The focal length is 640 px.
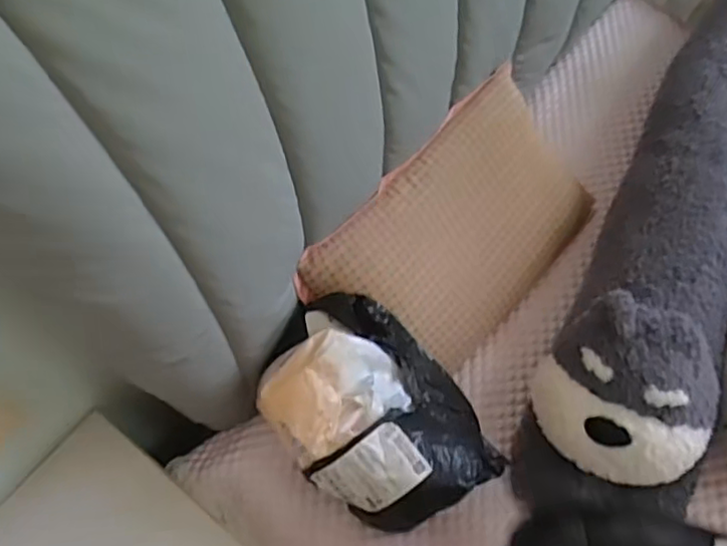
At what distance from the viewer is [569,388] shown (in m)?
0.757

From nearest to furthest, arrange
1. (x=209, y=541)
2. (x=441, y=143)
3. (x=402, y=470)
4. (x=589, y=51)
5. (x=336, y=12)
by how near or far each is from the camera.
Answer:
(x=336, y=12) → (x=402, y=470) → (x=209, y=541) → (x=441, y=143) → (x=589, y=51)

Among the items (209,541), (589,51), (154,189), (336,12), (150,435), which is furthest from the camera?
(589,51)

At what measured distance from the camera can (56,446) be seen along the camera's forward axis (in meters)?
0.811

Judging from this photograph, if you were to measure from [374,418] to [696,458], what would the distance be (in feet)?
1.194

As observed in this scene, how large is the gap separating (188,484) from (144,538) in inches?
3.67

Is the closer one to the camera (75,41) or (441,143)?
(75,41)

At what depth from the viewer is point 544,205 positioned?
0.918 meters

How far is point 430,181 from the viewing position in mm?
854

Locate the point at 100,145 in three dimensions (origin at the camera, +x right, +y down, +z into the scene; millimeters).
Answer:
(-188, -92, 458)

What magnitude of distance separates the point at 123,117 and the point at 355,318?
0.380 m

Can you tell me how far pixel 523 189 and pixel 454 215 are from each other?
0.391ft

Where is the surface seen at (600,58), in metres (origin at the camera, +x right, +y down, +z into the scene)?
(0.416, -0.376, 1.122)

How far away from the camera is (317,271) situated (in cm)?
77.9

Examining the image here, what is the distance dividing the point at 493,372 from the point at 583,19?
0.575 metres

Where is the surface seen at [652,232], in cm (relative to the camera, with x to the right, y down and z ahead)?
(37.2, -5.2, 82.4)

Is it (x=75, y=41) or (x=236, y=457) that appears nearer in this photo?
(x=75, y=41)

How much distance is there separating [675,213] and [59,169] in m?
0.722

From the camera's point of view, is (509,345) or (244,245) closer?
(244,245)

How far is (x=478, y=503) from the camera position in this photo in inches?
32.13

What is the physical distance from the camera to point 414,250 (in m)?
0.831

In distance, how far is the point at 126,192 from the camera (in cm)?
49.2

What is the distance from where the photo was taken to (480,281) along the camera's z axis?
876 mm
